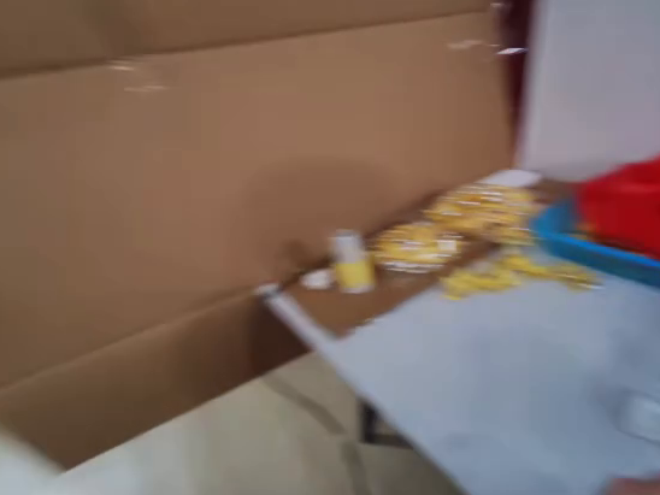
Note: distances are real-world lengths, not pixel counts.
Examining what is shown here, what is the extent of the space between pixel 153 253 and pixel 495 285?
39.8cm

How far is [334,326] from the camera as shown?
0.460m

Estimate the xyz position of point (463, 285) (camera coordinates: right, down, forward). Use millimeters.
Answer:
(168, 63, 463)

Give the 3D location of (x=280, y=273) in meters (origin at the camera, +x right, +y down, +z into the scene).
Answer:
(-0.061, 0.044, 0.538)

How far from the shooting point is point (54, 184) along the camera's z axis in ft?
1.416

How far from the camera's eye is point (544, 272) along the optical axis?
0.448 m

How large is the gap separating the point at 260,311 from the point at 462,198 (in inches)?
13.48

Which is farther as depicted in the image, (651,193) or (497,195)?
(497,195)

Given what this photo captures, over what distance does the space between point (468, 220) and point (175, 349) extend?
0.435 metres

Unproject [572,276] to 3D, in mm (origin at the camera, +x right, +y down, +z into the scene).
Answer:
(297, 49, 429)

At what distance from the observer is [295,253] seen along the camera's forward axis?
0.544 m

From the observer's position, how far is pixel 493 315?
407 mm

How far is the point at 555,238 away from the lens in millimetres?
476

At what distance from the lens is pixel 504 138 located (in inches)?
27.07

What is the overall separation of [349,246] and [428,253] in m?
0.106

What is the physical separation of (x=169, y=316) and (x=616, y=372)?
18.97 inches

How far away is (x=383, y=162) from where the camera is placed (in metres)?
0.578

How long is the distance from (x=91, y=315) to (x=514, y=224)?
53.1 centimetres

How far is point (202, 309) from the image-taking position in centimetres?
51.6
